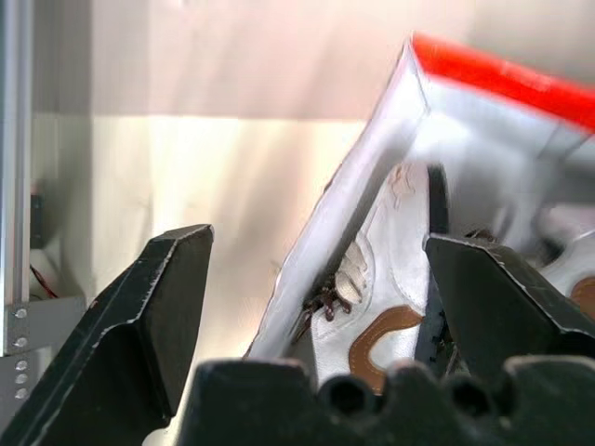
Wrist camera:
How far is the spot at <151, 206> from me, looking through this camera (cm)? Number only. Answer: 32.9
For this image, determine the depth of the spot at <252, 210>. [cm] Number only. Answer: 28.5
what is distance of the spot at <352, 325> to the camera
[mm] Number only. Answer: 172
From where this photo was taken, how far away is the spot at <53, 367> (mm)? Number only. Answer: 55
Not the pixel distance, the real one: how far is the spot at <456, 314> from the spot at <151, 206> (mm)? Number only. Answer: 293
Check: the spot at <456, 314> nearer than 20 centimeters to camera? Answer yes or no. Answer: yes
